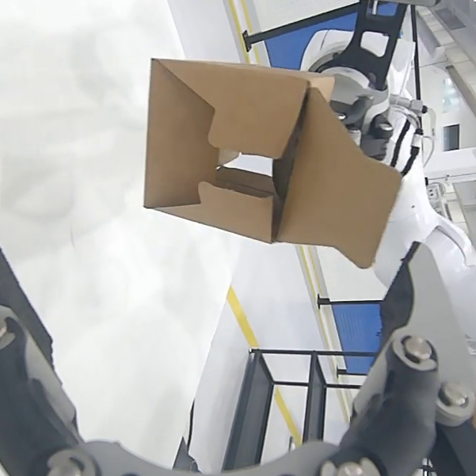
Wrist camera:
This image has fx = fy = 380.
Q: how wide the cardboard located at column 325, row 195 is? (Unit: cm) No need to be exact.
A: 8
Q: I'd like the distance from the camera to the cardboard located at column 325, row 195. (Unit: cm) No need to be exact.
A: 16
